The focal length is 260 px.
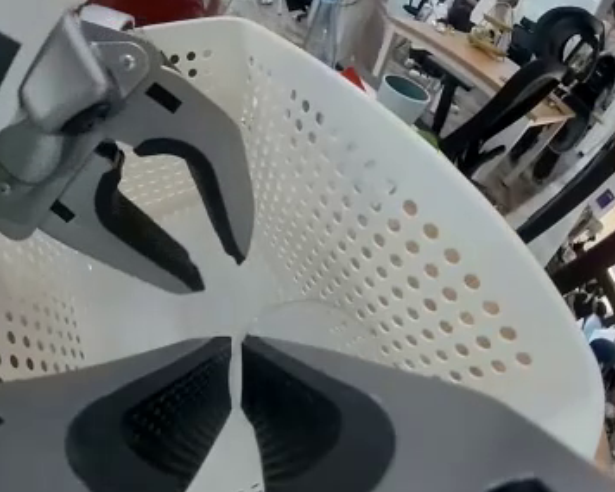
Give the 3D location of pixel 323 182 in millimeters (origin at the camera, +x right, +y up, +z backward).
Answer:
(13, 46, -188)

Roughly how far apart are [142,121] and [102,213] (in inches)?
1.87

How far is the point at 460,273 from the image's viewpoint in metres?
0.136

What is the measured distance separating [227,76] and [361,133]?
14.3cm

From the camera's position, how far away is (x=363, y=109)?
0.455 feet

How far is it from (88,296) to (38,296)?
83 mm

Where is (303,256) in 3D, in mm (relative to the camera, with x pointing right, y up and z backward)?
(-4, -10, -251)

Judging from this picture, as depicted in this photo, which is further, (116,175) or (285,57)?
(285,57)

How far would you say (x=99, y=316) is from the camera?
227 mm

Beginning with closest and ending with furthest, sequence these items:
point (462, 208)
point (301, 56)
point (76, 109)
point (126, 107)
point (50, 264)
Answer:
point (76, 109)
point (126, 107)
point (462, 208)
point (301, 56)
point (50, 264)

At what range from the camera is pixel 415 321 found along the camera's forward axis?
0.566 ft

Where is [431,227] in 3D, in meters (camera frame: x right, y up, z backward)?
(0.066, 0.009, -0.140)

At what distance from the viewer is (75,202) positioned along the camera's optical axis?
8.3 centimetres

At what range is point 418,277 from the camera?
15.8 cm

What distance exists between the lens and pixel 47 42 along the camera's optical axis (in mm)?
33

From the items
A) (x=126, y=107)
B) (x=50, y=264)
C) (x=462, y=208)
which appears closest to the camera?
(x=126, y=107)

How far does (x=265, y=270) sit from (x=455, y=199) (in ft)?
0.760

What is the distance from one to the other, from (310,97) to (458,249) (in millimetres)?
130

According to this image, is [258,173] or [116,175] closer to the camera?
[116,175]

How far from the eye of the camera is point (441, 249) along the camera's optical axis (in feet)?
0.459

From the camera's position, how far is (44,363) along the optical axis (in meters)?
0.129

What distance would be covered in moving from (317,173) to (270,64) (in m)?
0.095

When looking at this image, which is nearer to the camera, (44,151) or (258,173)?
(44,151)
